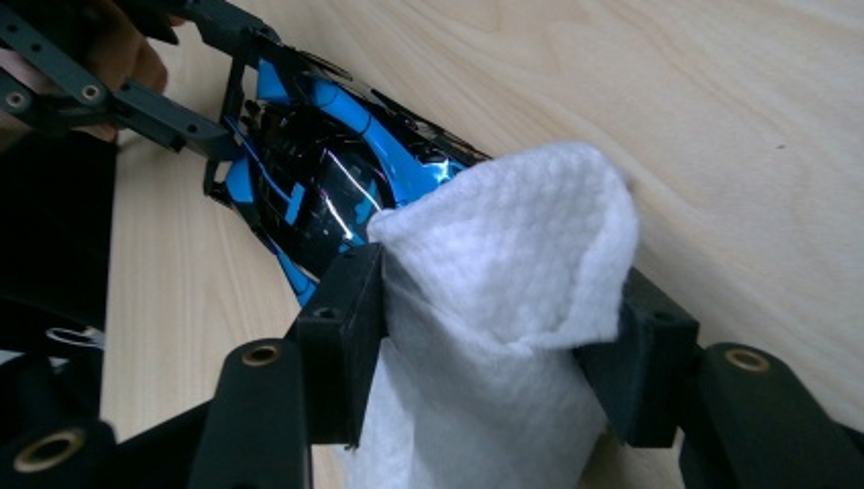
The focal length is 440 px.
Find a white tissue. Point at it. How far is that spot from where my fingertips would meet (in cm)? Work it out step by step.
Where the fingertips would meet: at (466, 270), depth ≈ 11.2 cm
White tissue: at (510, 253), depth ≈ 8.2 cm
Ahead = object depth − fingertip depth = 8.2 − 11.2 = -3.0 cm
Right of the fingertips ≈ 0.6 cm
Down from the fingertips ≈ -0.5 cm
Distance = √(ahead² + right² + down²) = √((-3.0)² + 0.6² + (-0.5)²) = 3.1 cm
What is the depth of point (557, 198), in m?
0.084
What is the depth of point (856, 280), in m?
0.091
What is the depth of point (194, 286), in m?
0.203
